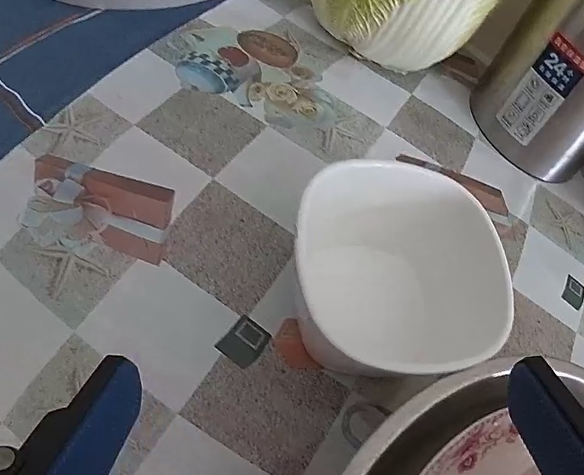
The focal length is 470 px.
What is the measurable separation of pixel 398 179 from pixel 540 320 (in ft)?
0.49

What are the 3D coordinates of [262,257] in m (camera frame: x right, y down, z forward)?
(-0.016, 0.011, 0.265)

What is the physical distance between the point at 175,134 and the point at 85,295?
121 mm

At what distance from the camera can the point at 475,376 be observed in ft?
0.62

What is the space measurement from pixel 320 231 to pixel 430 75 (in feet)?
0.77

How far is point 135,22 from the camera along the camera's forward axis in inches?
13.46

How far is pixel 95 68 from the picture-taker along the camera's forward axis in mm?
307

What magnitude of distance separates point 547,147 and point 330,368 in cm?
25.9

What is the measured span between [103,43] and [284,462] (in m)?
0.32

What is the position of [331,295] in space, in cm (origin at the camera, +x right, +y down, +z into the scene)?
(2.2, 3.2, 26.0)

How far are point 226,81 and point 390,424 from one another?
259 mm

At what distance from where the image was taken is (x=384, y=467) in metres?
0.16

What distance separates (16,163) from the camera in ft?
0.83

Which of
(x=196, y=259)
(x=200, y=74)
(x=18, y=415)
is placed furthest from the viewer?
(x=200, y=74)

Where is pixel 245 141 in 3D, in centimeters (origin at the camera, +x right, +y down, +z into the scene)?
(-3.1, -6.3, 30.4)

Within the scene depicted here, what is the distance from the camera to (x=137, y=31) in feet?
1.10

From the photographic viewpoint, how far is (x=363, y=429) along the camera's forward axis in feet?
0.74

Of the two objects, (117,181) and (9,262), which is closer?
(9,262)

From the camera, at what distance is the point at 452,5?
0.29 m

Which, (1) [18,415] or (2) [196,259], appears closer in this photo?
(1) [18,415]

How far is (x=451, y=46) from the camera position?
1.082 ft

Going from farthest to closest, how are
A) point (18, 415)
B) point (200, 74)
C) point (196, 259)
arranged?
point (200, 74) → point (196, 259) → point (18, 415)
